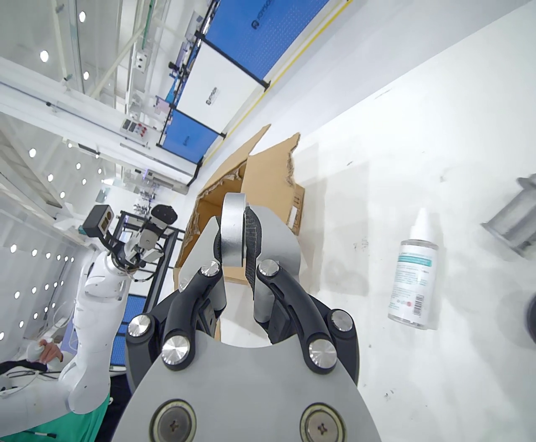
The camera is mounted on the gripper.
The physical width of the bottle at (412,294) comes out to 42 mm.
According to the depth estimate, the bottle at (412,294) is 207 mm from the camera.
